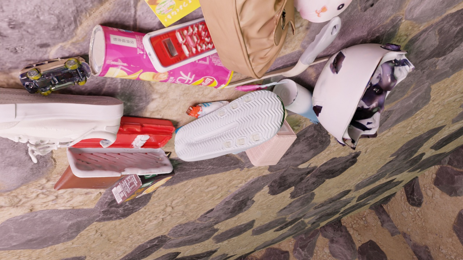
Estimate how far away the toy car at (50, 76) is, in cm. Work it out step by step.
Edges: (22, 84), (88, 65)
Real span across the view ≈ 9.8 cm
Apparent span = √((88 − 22)² + (84 − 65)²) = 69 px
Focal length ≈ 330 px
Depth = focal length × real span / apparent span = 330 × 9.8 / 69 = 46.9 cm
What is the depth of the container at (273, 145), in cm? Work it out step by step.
Edges: (252, 164), (293, 131)
Real span across the view ≈ 13.8 cm
Apparent span = √((293 − 252)² + (164 − 131)²) = 53 px
Depth = focal length × real span / apparent span = 330 × 13.8 / 53 = 85.9 cm
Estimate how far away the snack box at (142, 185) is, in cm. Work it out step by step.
Edges: (112, 193), (174, 172)
Real span across the view ≈ 15.5 cm
Apparent span = √((174 − 112)² + (193 − 172)²) = 65 px
Depth = focal length × real span / apparent span = 330 × 15.5 / 65 = 78.7 cm
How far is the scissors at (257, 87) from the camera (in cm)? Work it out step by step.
Edges: (235, 88), (285, 82)
Real span across the view ≈ 10.1 cm
Apparent span = √((285 − 235)² + (88 − 82)²) = 50 px
Depth = focal length × real span / apparent span = 330 × 10.1 / 50 = 66.7 cm
